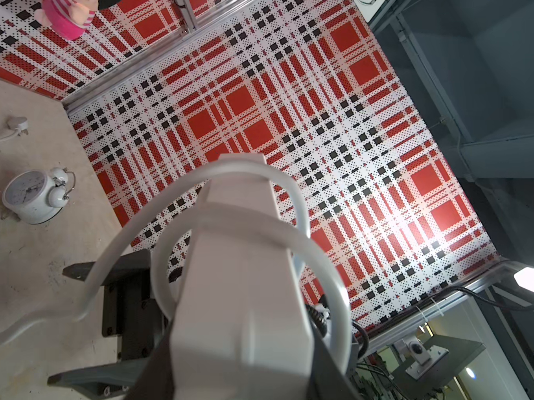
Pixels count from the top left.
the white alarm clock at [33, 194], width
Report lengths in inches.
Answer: around 3.7 inches
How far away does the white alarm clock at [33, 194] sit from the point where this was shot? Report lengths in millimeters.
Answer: around 449 millimeters
